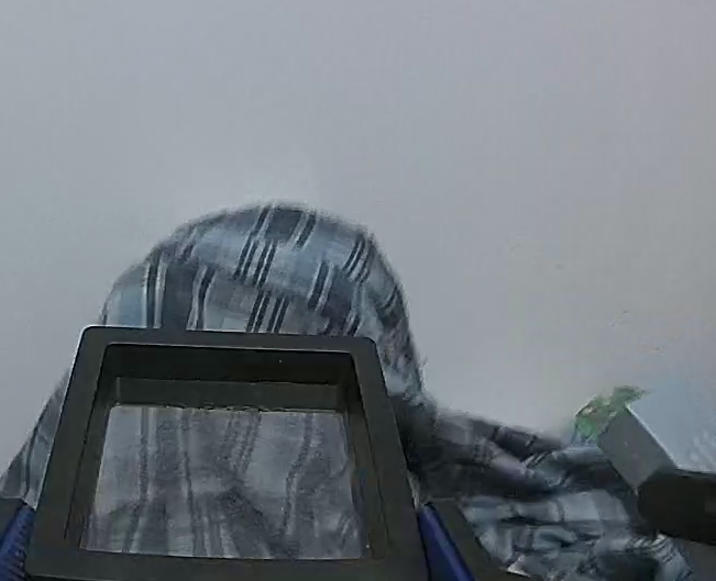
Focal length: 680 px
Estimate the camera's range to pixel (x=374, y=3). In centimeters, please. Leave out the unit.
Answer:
49.7
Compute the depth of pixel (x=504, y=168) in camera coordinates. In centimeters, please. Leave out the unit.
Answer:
57.2
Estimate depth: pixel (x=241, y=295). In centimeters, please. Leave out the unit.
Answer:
34.9
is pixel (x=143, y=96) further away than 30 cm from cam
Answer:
Yep.
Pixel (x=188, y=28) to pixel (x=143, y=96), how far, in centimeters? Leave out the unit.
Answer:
6.0
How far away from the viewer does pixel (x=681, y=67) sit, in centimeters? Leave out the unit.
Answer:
64.4
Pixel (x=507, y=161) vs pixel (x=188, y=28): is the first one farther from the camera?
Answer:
Yep.
